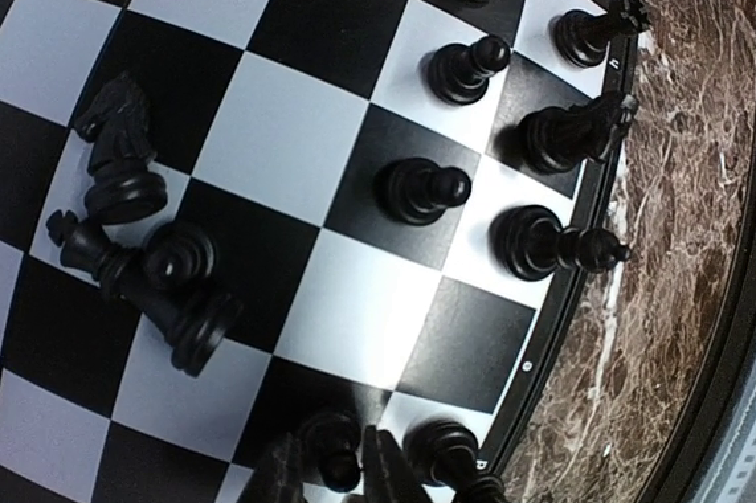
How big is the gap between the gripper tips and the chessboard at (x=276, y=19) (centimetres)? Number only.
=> 10.0
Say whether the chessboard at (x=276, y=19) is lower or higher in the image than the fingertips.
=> higher
